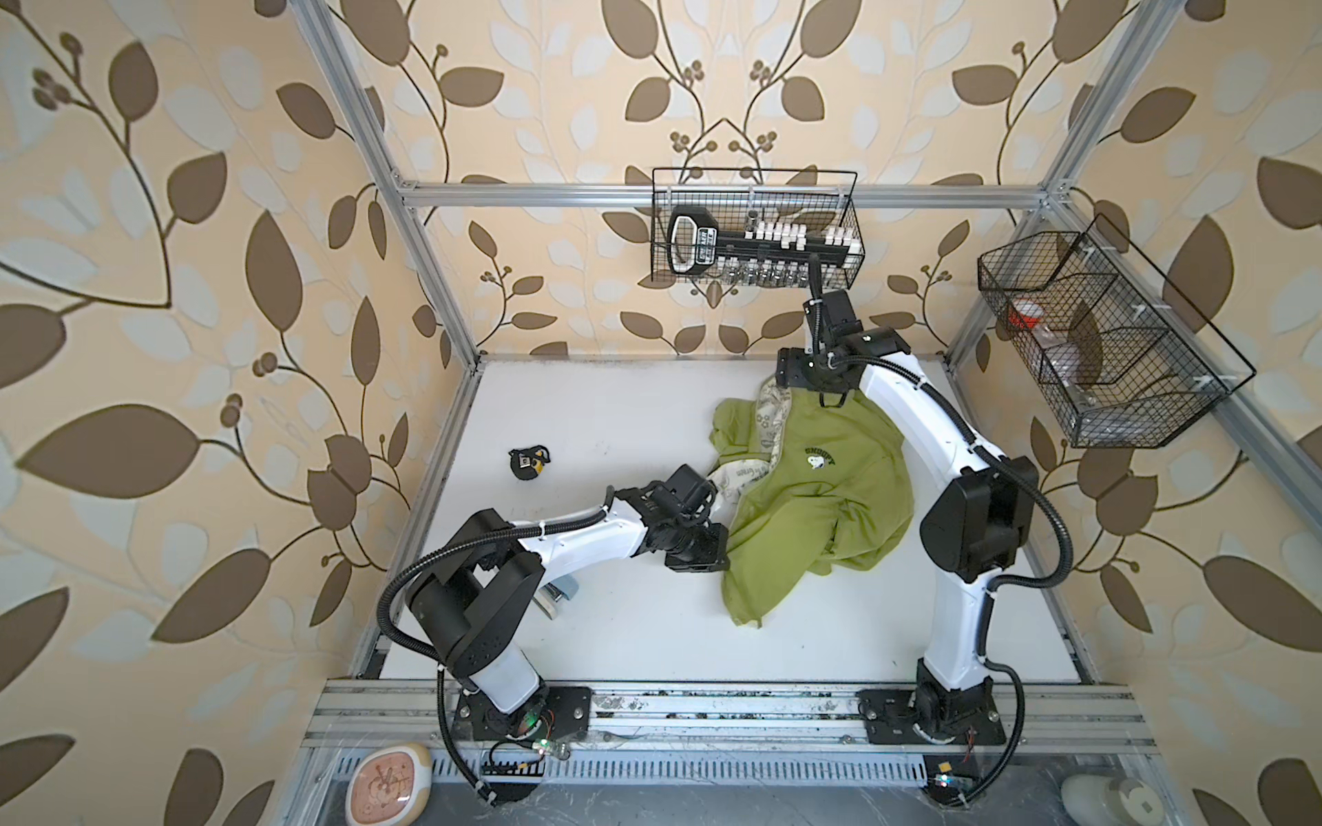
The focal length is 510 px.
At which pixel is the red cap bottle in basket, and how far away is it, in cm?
(1026, 314), 82.2 cm
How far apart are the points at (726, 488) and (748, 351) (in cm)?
42.6
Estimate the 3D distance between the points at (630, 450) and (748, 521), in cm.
29.8
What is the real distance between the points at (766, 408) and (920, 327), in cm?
43.9
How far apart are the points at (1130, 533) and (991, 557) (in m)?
0.412
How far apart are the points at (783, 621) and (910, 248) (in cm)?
77.0
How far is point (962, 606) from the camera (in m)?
0.580
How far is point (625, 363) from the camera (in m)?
1.222
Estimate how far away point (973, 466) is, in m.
0.526
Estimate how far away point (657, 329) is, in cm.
120.3
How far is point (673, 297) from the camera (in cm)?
113.4
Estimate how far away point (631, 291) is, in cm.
111.7
